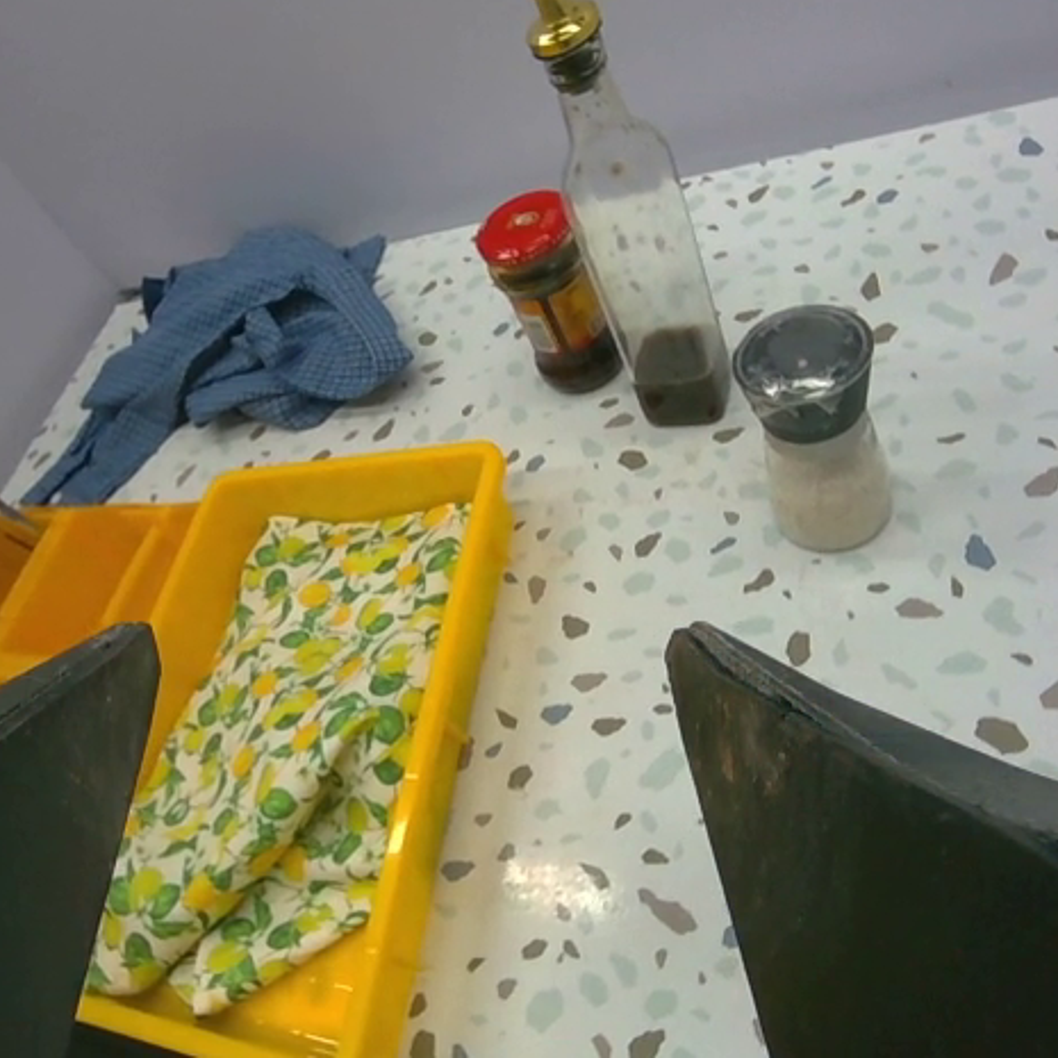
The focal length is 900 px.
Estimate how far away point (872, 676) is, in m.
0.449
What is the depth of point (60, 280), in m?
1.074
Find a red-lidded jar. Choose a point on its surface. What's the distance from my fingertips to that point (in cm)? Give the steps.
Where the fingertips would meet: pixel (407, 633), depth: about 14.9 cm
Red-lidded jar: pixel (547, 285), depth: about 57.8 cm
Forward = object depth - fingertip depth = 57.8 - 14.9 = 42.9 cm
Right of the fingertips: about 8.6 cm
Down from the fingertips: about -17.3 cm
Total distance = sqrt(forward^2 + right^2 + down^2) = sqrt(42.9^2 + 8.6^2 + (-17.3)^2) = 47.0 cm
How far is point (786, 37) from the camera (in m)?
0.666
